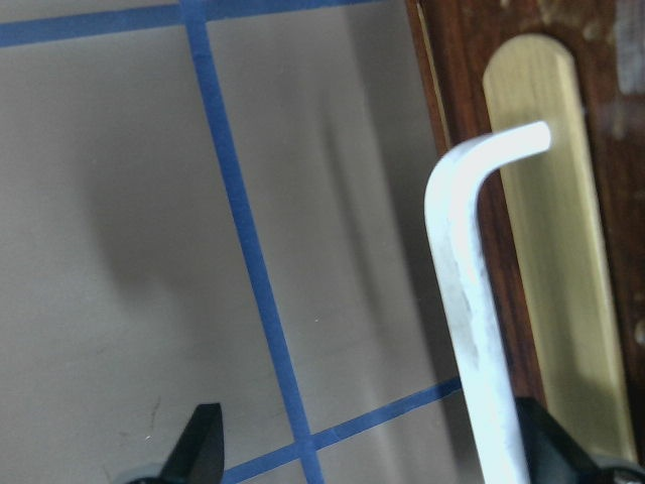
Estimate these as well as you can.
Operator: The gripper needs to line up with the white bent handle near (460, 173); what side-to-side move does that take?
A. right 26mm B. left 26mm
Robot: A.
Operator: Report the white bent handle near (460, 173)'s offset above or below the gripper's aim line in the end effector's frame.
A. down 80mm B. up 80mm
Robot: B.
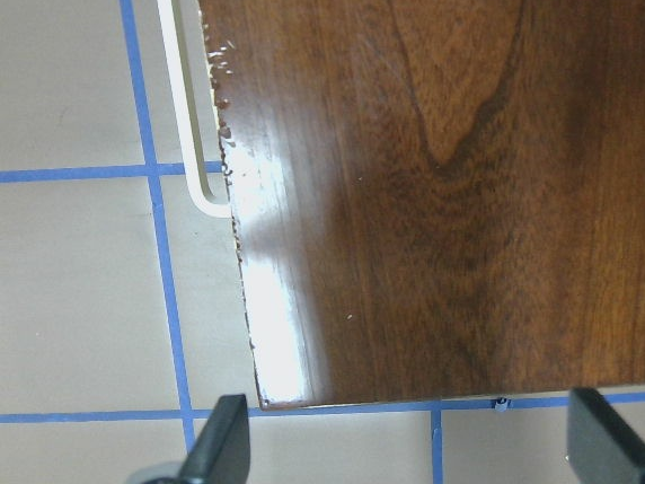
Operator: The gripper needs to line up with the white bent handle near (214, 207); what side-to-side move does that take?
A. left 99mm B. right 99mm
Robot: A.
Operator: Report the white bent handle near (214, 207)'s offset above or below the gripper's aim line in the end effector's frame.
A. up 46mm B. down 46mm
Robot: A.
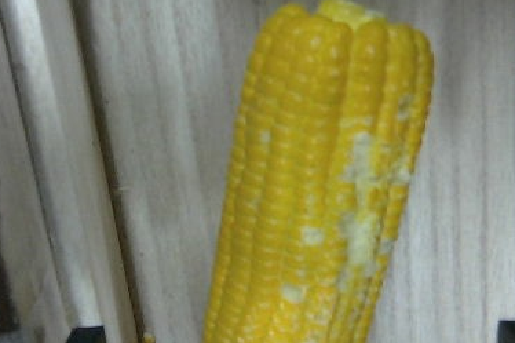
Operator: The gripper needs to line up with the corn near (336, 81); what side-to-side move does that take? (Unit: millimeters) A rough figure will do.
Robot: right 9mm
Operator: Report the corn near (336, 81)'s offset above or below the gripper's aim line in the end effector's frame.
A. up 64mm B. down 64mm
Robot: A.
